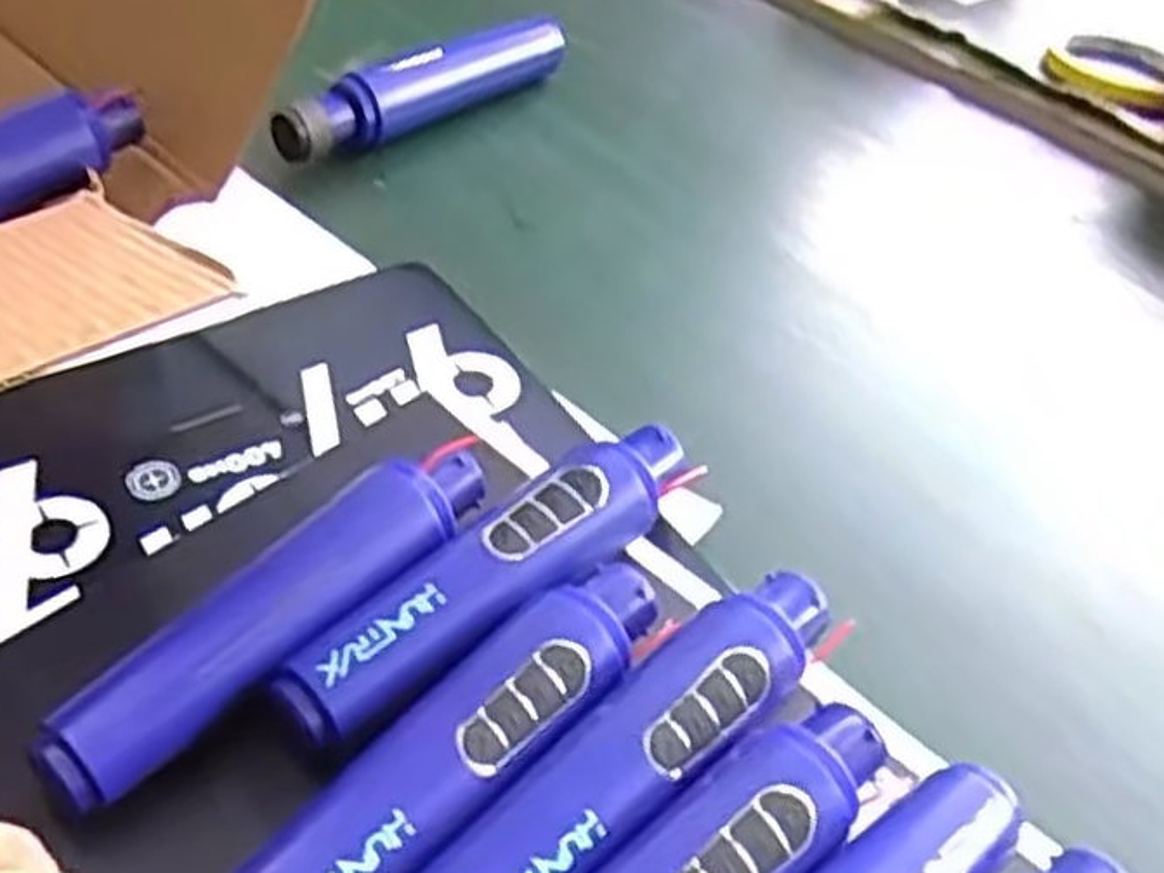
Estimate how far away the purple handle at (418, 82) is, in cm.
69.7
